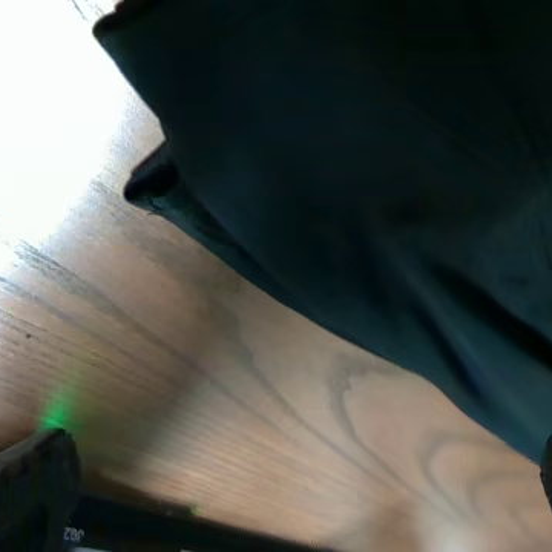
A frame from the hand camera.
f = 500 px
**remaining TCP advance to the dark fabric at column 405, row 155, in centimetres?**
5.7

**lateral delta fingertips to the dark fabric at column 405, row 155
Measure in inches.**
1.0 right

